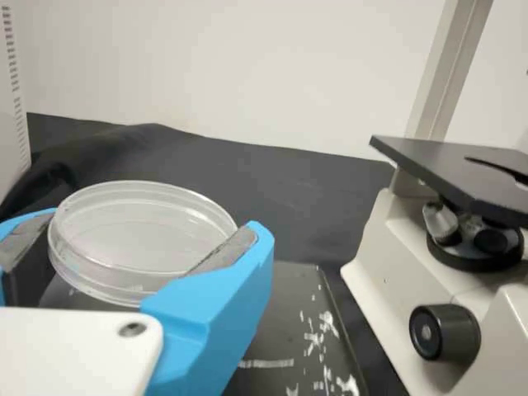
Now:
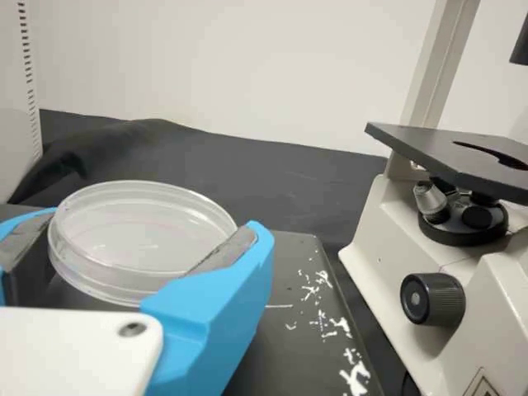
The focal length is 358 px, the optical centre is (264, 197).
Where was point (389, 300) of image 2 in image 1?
[396, 327]
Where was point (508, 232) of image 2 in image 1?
[524, 256]
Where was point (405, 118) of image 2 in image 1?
[411, 129]
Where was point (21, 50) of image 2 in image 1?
[6, 57]
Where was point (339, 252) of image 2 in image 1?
[341, 269]
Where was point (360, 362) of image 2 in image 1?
out of view
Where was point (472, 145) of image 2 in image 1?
[485, 162]
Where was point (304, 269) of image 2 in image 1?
[305, 310]
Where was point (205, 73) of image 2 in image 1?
[202, 76]
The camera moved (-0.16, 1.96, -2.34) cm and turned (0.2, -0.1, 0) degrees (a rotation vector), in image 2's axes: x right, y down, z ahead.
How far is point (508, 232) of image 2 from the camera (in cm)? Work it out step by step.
Same point in image 1: (524, 256)
Lens distortion: small
Without the rotation = (524, 256) rotated by (-0.2, 0.1, 0) degrees = (525, 257)
Disparity in y = 257 - 232 = 25 px
Pixels from centre = 257 - 197 = 60 px
Depth = (focal length * move down - pixels from centre * move ahead) / disparity = (358 * 1.96 - 60 * (-2.34)) / 25 = (701.68 - (-140.4)) / 25 = 842.08 / 25 = 33.7 cm
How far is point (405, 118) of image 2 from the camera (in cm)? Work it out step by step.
Same point in image 1: (411, 129)
Lens distortion: small
Without the rotation = (411, 129) rotated by (-0.2, 0.1, 0) degrees = (412, 130)
Disparity in y = 130 - 118 = 12 px
Pixels from centre = 130 - 197 = -67 px
Depth = (focal length * move down - pixels from centre * move ahead) / disparity = (358 * 1.96 - (-67) * (-2.34)) / 12 = (701.68 - 156.78) / 12 = 544.9 / 12 = 45.4 cm
